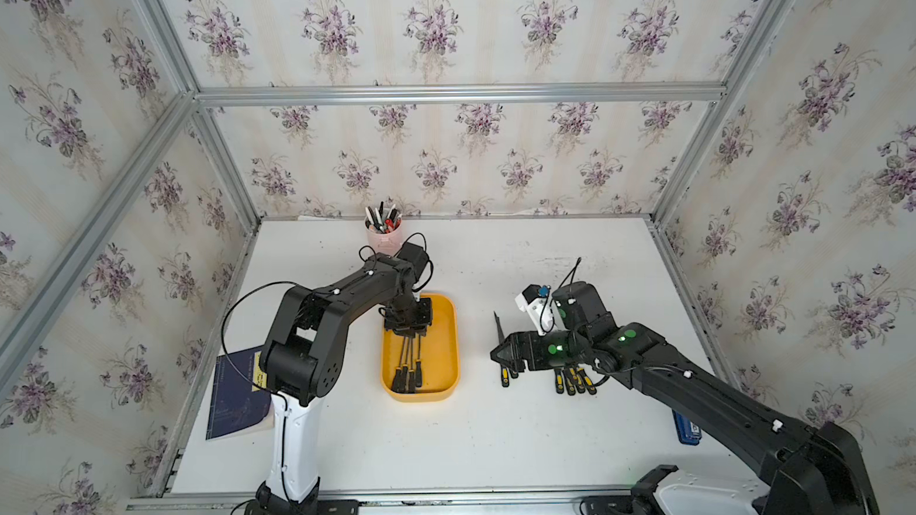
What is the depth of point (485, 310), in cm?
103.1
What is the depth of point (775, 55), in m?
0.87
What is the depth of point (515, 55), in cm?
93.4
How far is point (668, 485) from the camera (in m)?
0.64
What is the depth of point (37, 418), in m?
0.61
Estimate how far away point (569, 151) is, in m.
1.12
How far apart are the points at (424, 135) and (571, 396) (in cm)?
70.5
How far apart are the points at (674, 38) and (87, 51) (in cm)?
109.3
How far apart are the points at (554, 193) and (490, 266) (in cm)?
29.8
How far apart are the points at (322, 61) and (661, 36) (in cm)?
72.6
